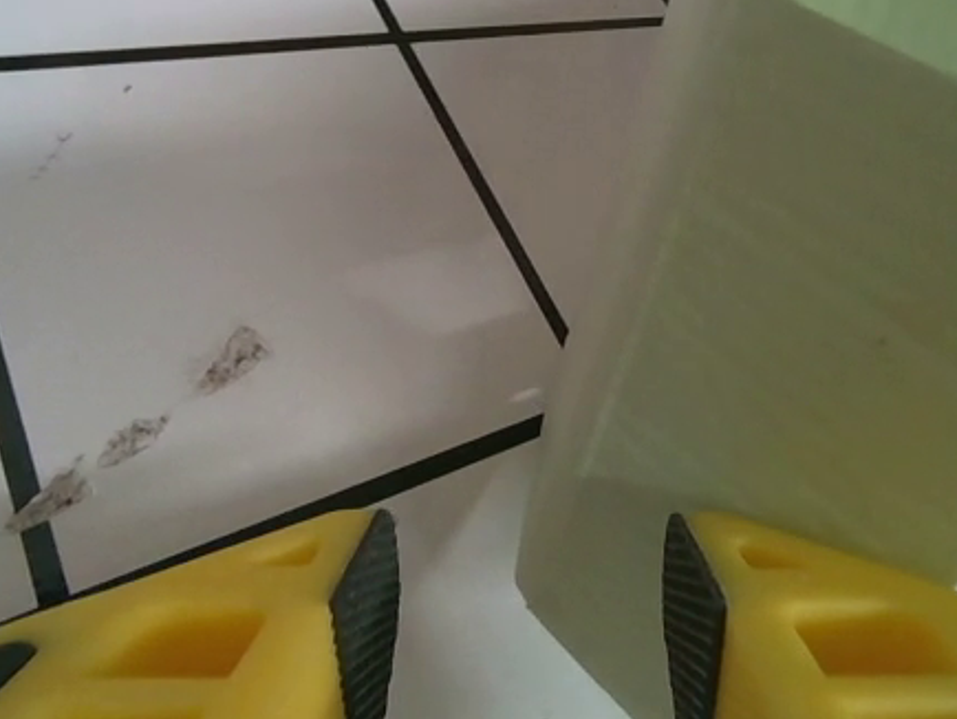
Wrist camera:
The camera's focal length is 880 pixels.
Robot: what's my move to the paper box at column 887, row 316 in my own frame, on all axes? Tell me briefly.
Estimate: 1.1 inches right, 1.4 inches up and 0.4 inches back.

